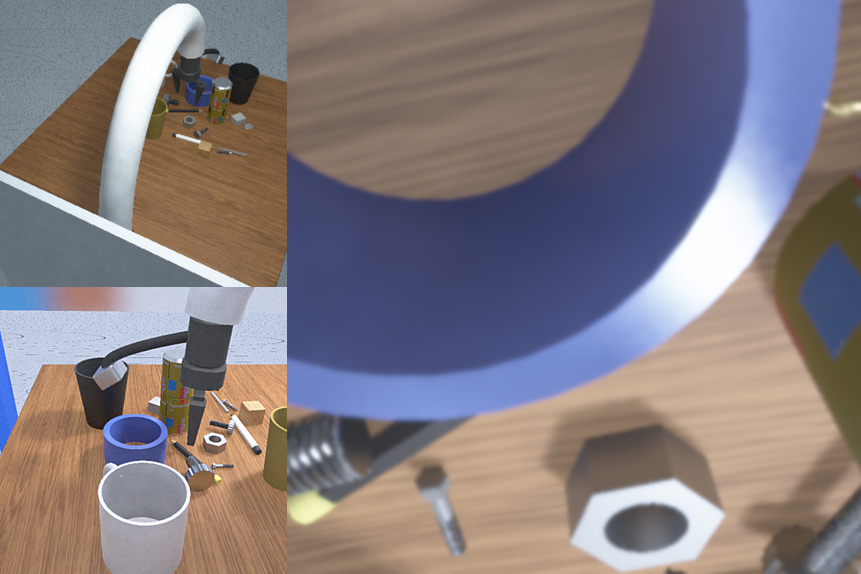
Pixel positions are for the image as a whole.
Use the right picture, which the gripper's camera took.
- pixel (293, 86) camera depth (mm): 116
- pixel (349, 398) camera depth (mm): 96
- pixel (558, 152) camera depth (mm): 129
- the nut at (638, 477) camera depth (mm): 165
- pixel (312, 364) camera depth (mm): 91
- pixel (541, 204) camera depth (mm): 121
